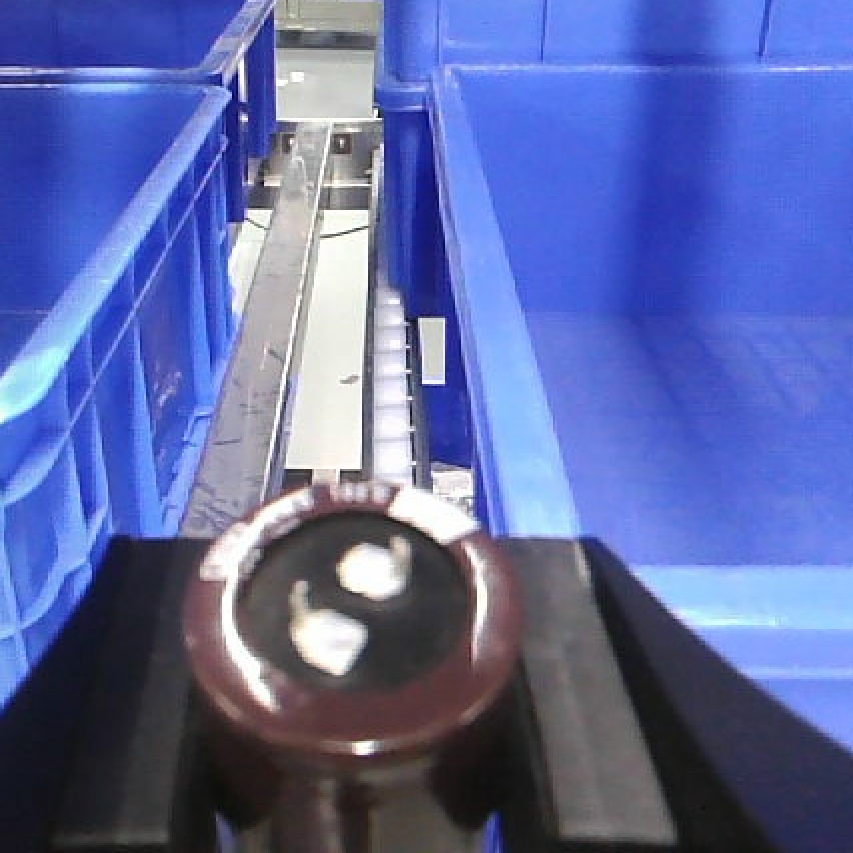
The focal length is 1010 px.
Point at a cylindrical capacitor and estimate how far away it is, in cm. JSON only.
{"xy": [355, 613], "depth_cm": 9.0}
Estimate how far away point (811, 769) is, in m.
0.08
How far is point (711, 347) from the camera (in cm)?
62.8
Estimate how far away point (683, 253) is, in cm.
65.2
